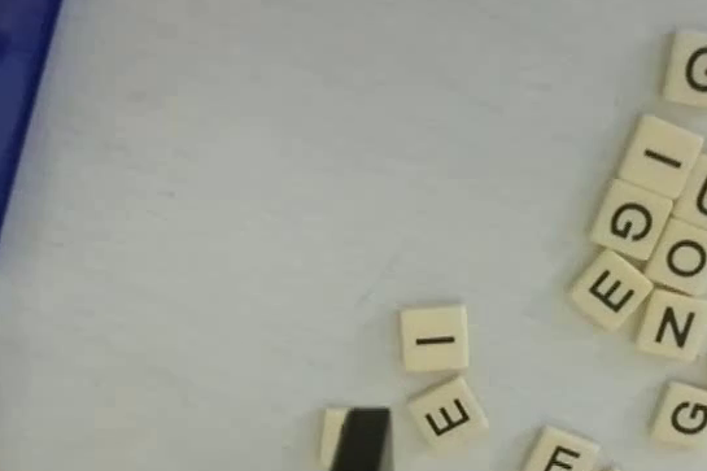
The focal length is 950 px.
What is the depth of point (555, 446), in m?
0.285
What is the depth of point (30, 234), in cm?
25.3
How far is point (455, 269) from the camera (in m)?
0.266
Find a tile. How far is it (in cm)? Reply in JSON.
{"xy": [609, 289], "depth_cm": 26.8}
